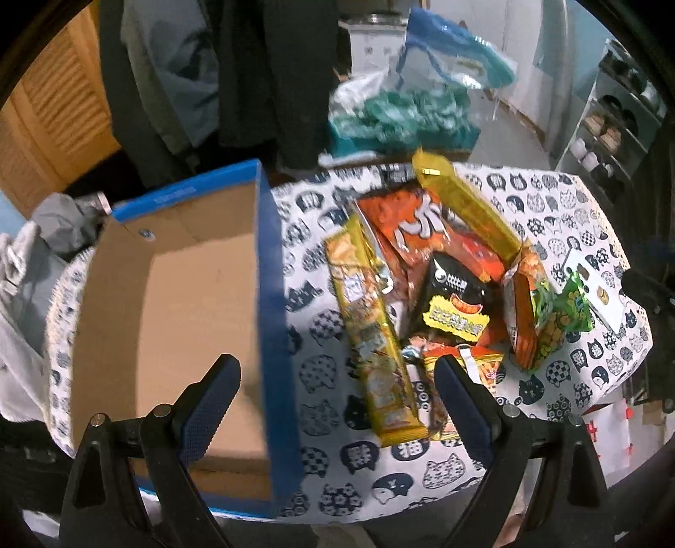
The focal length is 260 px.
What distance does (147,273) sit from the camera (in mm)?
318

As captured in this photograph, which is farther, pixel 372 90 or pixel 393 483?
pixel 372 90

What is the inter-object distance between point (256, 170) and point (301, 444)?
283 millimetres

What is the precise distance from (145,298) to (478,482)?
0.477m

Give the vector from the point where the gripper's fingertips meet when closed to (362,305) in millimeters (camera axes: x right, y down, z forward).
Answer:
(24, -16, 101)

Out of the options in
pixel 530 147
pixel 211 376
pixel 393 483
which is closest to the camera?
pixel 211 376

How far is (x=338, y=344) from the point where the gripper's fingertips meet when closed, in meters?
0.123

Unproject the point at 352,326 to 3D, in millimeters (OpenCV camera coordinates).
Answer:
(15, 38, 233)

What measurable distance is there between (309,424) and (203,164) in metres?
0.625

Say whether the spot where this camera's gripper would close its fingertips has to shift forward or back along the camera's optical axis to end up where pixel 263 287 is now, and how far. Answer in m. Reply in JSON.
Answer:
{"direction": "forward", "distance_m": 0.065}

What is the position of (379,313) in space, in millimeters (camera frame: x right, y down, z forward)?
(38, 25, 222)

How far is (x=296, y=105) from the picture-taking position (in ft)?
1.186

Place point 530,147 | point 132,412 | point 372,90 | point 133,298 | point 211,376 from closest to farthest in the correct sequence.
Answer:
point 211,376 < point 132,412 < point 133,298 < point 372,90 < point 530,147

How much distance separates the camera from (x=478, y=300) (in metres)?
0.209

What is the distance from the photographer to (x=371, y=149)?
44.6cm

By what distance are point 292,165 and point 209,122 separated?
24.7 centimetres

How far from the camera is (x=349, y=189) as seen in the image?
343 millimetres

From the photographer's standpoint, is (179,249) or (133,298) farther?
(179,249)

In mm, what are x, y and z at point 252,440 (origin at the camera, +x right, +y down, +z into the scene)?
(-85, 162, 222)

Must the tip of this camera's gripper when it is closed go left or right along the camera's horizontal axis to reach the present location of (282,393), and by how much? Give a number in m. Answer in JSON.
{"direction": "left", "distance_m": 0.042}

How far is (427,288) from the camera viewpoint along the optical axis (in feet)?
0.714

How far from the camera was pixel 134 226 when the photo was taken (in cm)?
27.1

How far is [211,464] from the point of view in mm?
208

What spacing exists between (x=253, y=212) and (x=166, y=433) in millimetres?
284

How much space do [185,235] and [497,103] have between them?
0.602m

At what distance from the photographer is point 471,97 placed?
0.365 metres
